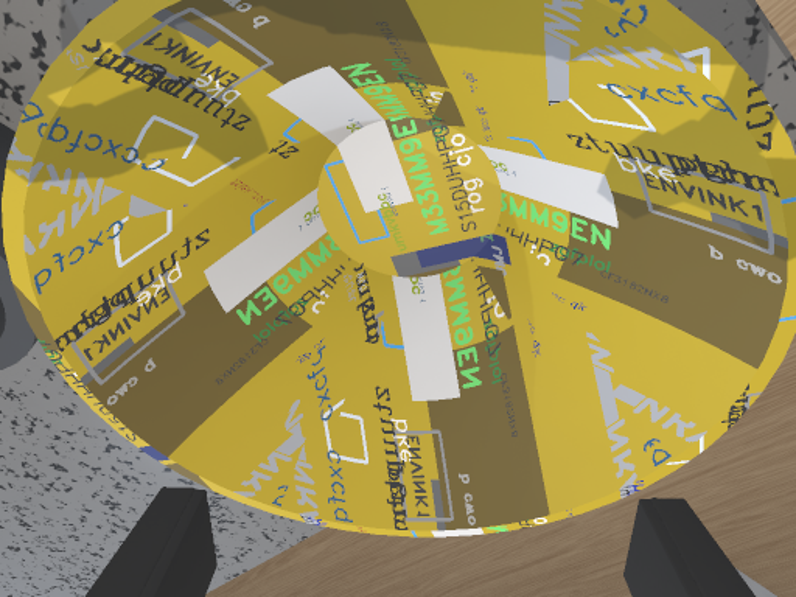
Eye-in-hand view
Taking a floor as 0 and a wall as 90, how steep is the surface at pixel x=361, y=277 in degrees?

49

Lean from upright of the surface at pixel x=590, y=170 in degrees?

39

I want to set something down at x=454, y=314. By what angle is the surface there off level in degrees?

50

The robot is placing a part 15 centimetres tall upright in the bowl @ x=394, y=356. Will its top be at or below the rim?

No.

